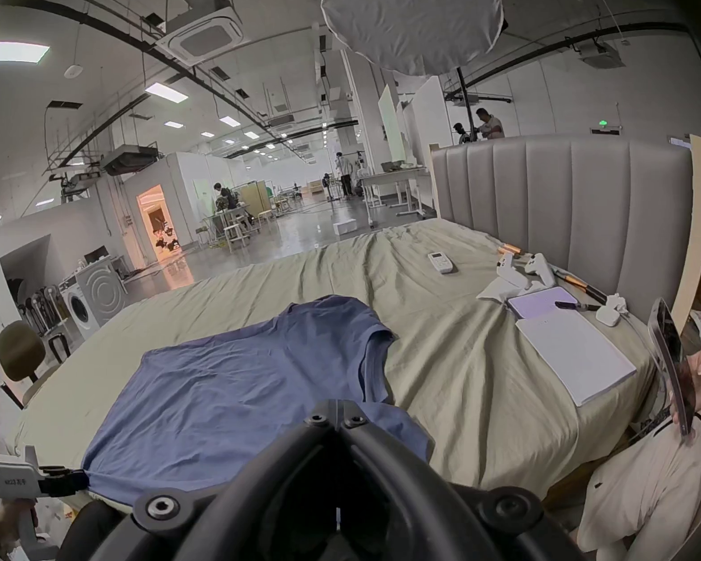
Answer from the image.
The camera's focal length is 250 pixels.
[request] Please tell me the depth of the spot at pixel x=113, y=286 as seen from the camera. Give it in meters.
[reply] 2.035
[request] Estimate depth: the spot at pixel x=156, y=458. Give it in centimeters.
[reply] 25.5
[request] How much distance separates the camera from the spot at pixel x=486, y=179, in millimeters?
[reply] 760
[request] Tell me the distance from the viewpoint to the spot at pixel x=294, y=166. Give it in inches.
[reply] 285.7
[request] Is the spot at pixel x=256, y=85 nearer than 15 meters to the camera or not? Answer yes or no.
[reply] Yes
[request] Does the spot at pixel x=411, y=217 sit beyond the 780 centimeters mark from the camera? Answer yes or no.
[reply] No
